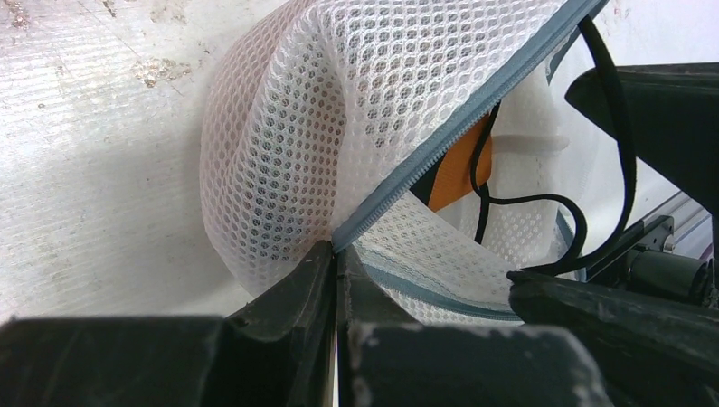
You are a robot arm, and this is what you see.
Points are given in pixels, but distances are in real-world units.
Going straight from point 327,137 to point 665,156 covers 12 centimeters.
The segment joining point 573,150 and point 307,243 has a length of 29 centimeters.
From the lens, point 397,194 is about 11 centimeters away.
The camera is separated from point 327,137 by 12 centimeters.
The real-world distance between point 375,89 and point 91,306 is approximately 15 centimeters.
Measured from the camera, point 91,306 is 16 centimeters away.
